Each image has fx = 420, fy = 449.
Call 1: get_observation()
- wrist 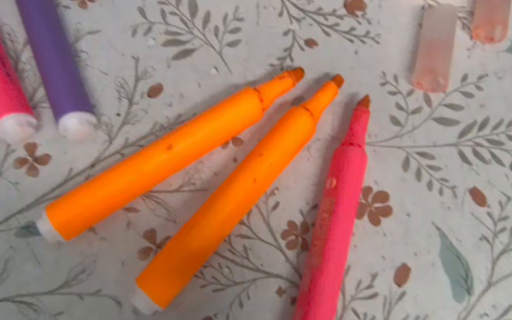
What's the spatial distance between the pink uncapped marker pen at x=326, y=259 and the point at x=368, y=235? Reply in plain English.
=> 2.7 centimetres or so.
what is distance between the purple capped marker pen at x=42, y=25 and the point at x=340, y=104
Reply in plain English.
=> Straight line: 13.2 centimetres.
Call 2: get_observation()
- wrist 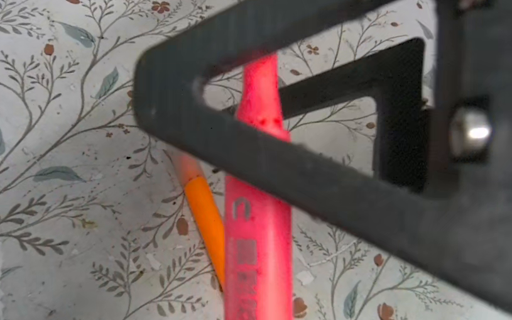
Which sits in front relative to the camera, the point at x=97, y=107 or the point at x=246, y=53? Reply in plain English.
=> That would be the point at x=246, y=53.
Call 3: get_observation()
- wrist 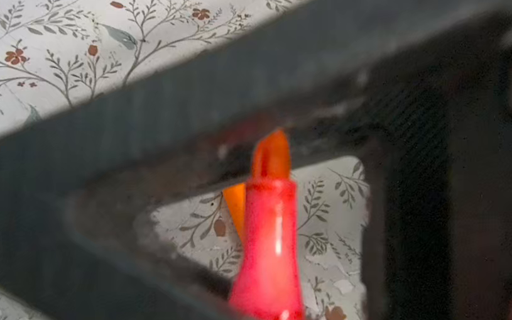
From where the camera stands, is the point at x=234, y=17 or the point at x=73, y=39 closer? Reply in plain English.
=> The point at x=73, y=39 sits closer.
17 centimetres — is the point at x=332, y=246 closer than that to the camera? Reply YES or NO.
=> NO.
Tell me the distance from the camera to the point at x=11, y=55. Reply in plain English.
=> That's 28.0 centimetres.
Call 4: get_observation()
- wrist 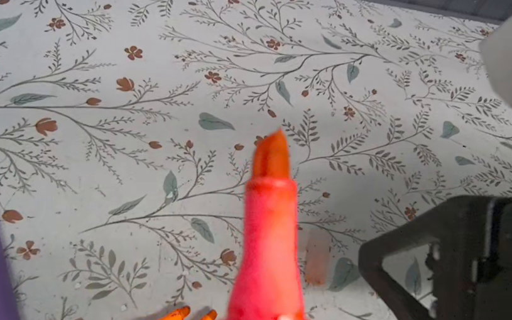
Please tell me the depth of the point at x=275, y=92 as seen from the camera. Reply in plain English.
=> That's 41.5 centimetres.
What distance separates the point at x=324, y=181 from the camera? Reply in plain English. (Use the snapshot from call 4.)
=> About 36.4 centimetres.
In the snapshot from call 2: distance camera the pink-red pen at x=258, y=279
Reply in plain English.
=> 8.6 centimetres from the camera.
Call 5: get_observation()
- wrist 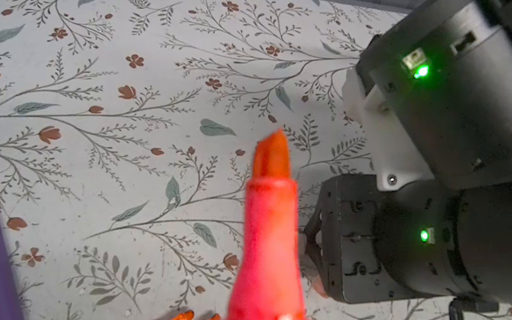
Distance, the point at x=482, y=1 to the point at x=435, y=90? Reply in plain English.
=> Just about 2.7 centimetres.
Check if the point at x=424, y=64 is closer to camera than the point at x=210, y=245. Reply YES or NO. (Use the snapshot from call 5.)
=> YES.
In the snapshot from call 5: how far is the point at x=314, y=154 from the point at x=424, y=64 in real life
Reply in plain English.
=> Best guess: 24.7 centimetres.
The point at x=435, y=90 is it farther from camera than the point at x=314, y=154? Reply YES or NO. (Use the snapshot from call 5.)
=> NO.
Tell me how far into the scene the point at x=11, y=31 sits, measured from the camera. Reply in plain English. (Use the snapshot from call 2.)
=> Its depth is about 29.4 centimetres.
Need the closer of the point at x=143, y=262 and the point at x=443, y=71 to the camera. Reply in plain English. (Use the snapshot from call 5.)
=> The point at x=443, y=71, I think.
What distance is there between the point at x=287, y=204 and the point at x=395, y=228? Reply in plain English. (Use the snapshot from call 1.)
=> That's roughly 4.8 centimetres.
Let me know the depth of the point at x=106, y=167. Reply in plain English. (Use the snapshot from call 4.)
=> I'd say 31.5 centimetres.
